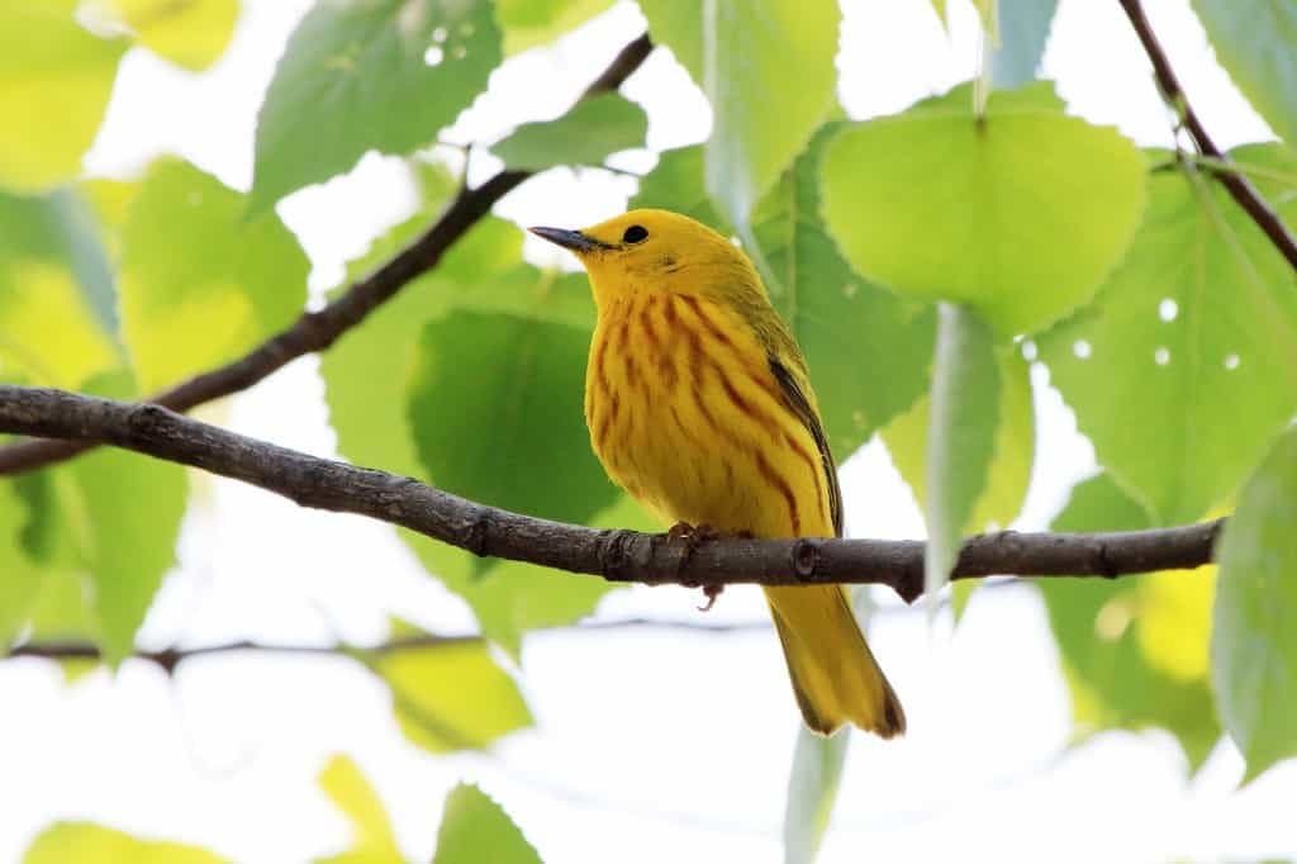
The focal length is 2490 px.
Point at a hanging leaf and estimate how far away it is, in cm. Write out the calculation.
Location: (984, 203)
Edges: (823, 193), (1140, 213)
Size in the image = sqrt((1140 - 823)**2 + (213 - 193)**2) = 318 px
Actual size ~ 6.3 cm
Depth = focal length * actual size / size in the image = 2490 * 6.3 / 318 = 49.3 cm
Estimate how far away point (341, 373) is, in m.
0.736
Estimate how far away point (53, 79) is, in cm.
73.0
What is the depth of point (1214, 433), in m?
0.616
